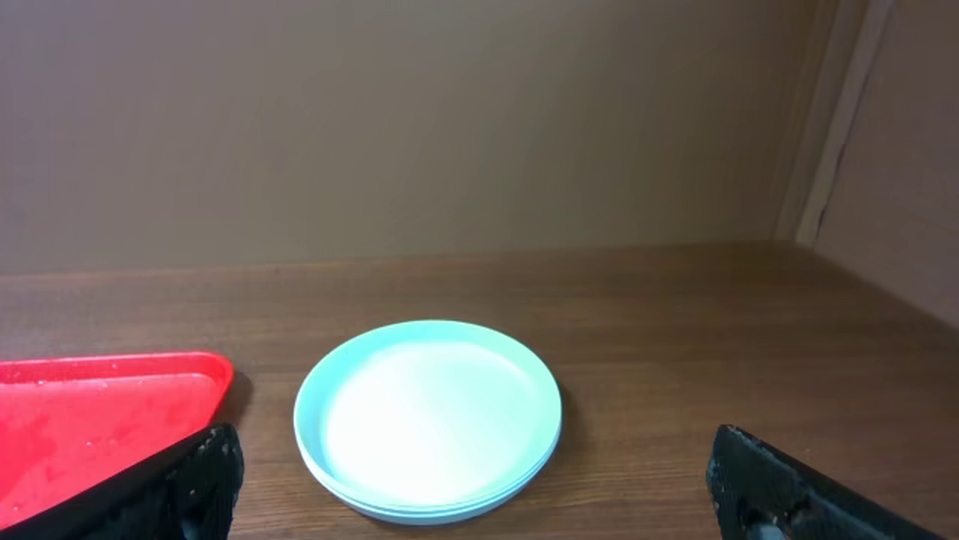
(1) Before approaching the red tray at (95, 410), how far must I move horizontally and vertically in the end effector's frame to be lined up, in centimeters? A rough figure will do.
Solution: It's 29cm to the left and 18cm down in the gripper's frame.
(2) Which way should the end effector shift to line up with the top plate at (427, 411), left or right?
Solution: I'm going with left.
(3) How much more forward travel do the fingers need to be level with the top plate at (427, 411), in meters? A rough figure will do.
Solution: 0.21m or so.
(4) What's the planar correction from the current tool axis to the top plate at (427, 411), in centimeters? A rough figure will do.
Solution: You'd move 4cm to the left and 17cm down.
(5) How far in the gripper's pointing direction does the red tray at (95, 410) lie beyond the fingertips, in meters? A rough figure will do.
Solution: 0.21m or so.
